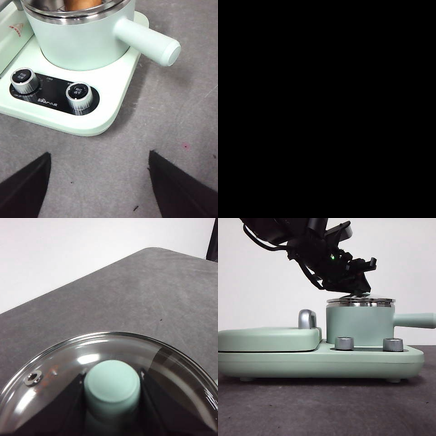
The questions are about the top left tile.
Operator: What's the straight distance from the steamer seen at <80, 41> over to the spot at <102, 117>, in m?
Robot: 0.101 m
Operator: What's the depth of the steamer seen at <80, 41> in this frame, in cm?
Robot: 27.4 cm
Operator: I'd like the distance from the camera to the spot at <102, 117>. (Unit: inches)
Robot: 10.8 in
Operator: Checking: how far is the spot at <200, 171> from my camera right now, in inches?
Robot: 11.2 in
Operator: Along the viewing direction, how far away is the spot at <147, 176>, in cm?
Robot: 28.3 cm
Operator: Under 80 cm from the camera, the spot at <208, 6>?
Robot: Yes
